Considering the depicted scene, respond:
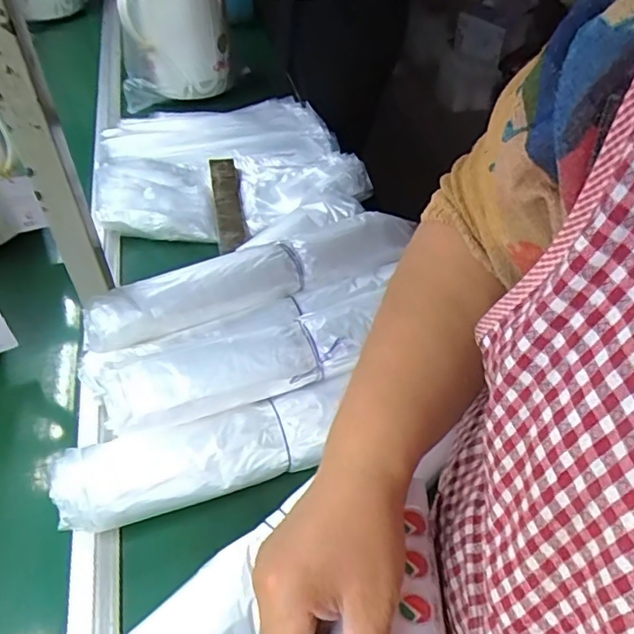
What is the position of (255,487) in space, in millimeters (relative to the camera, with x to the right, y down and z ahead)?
(-58, 161, 527)

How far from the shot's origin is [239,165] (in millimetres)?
890

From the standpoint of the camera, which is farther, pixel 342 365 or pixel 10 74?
pixel 342 365

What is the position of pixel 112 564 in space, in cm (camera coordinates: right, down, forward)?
(-17.1, 20.8, 46.8)

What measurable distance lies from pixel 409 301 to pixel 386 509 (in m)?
0.129

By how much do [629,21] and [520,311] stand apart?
0.121 meters

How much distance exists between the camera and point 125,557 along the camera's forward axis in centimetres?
48.5

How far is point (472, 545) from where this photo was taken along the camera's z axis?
296 millimetres

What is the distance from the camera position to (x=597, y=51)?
20.3 centimetres

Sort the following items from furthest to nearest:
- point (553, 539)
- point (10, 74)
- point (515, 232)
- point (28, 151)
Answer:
point (28, 151) → point (10, 74) → point (515, 232) → point (553, 539)

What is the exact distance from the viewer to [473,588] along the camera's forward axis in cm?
28.5

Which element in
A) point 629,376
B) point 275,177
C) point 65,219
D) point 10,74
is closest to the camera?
point 629,376

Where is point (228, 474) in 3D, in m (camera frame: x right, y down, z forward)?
(-0.080, 0.141, 0.499)

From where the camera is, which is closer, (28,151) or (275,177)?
(28,151)

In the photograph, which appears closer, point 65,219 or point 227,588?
point 227,588

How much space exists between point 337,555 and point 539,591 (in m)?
0.087

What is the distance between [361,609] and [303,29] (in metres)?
0.982

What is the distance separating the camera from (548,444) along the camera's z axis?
0.219 m

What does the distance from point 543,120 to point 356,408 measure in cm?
17.2

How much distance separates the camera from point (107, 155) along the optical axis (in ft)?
2.896

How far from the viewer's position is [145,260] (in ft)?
2.596

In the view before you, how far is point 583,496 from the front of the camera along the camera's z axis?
0.674 feet

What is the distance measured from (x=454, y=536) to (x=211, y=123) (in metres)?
0.858
